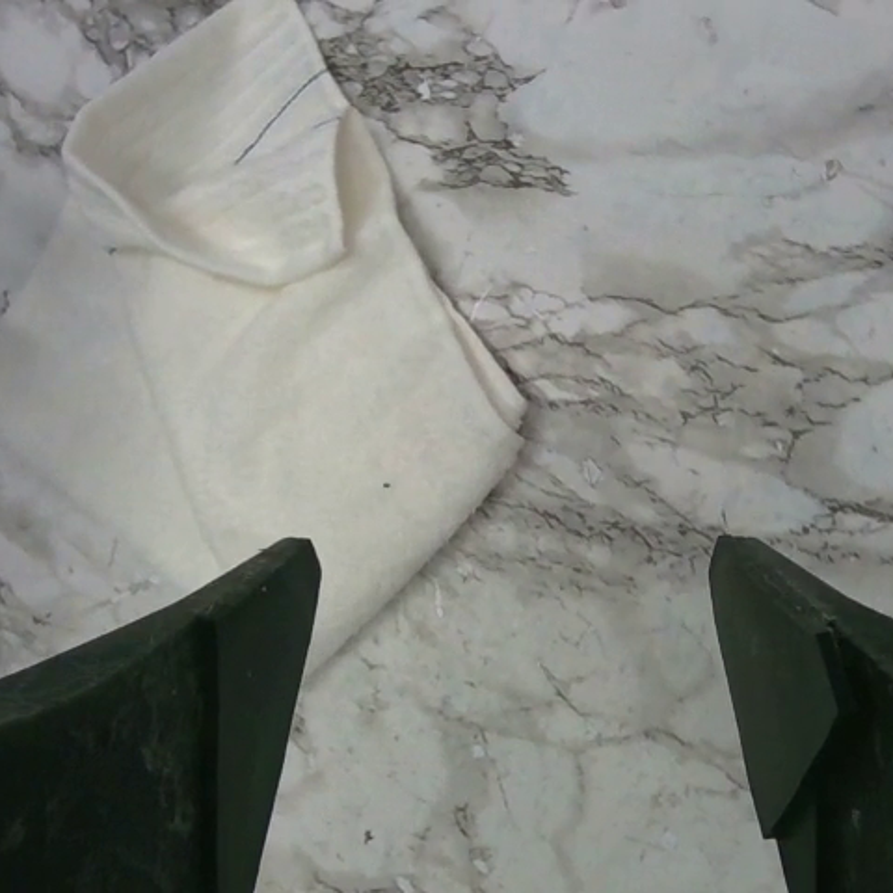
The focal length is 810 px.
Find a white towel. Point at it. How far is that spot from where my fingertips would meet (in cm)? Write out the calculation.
Where the fingertips would meet: at (515, 551), depth ≈ 14.9 cm
White towel: at (237, 376), depth ≈ 38.6 cm
Forward = object depth − fingertip depth = 38.6 − 14.9 = 23.7 cm
Right of the fingertips ≈ -14.5 cm
Down from the fingertips ≈ -5.4 cm
Total distance = √(forward² + right² + down²) = √(23.7² + (-14.5)² + (-5.4)²) = 28.3 cm
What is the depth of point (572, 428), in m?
0.326
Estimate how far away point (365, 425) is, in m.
0.358
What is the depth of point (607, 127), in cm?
33.1
